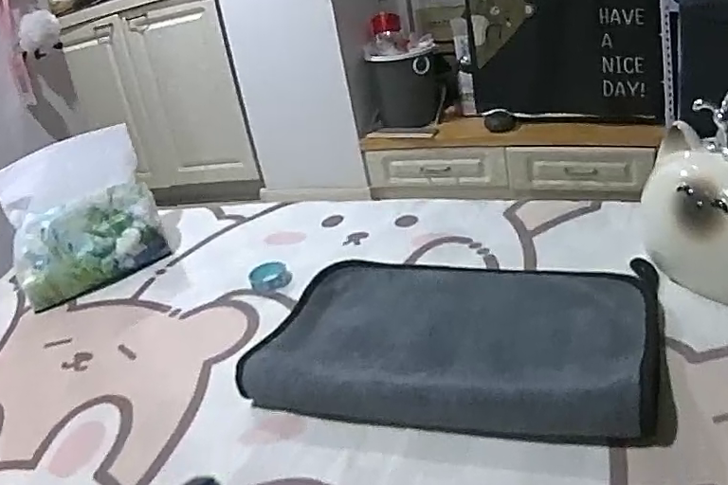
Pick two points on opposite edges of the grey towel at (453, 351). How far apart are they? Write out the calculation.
Real size: about 30.7 cm
Opposite edges: (248, 352), (662, 351)
Size in the image = sqrt((662 - 248)^2 + (352 - 351)^2) = 414 px
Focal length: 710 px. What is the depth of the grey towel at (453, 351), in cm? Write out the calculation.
Distance = focal length * real size / size in the image = 710 * 30.7 / 414 = 52.6 cm
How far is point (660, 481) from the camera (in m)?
0.41
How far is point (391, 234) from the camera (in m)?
0.71
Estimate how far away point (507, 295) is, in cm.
58.2
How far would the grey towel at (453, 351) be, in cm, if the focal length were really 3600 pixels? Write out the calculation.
Distance = focal length * real size / size in the image = 3600 * 30.7 / 414 = 267.0 cm
